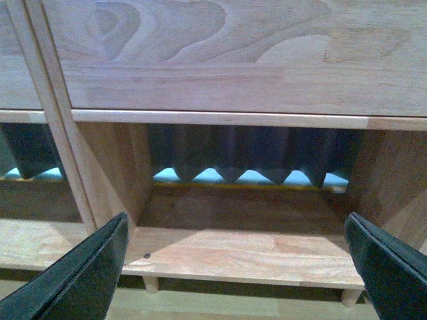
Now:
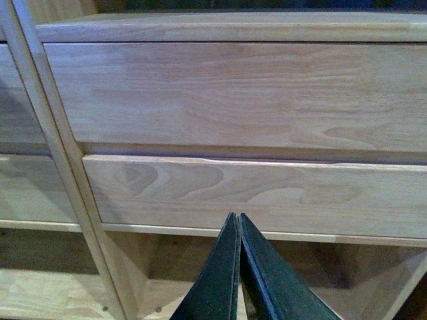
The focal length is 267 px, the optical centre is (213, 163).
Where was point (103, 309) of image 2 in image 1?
hidden
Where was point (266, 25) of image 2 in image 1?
out of view
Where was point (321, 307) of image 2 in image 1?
on the gripper
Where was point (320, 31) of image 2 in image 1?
out of view
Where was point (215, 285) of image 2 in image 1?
on the gripper
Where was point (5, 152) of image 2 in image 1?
out of view
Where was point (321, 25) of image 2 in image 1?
out of view
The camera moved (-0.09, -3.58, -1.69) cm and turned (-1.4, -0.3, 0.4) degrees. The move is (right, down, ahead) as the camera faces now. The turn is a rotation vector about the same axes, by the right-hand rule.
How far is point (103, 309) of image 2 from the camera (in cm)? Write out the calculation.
Match in image 1: hidden, so can't triangulate
Estimated depth ≈ 69.4 cm
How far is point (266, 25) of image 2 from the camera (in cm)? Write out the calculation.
Match in image 1: out of view, so can't triangulate
Estimated depth ≈ 27.8 cm
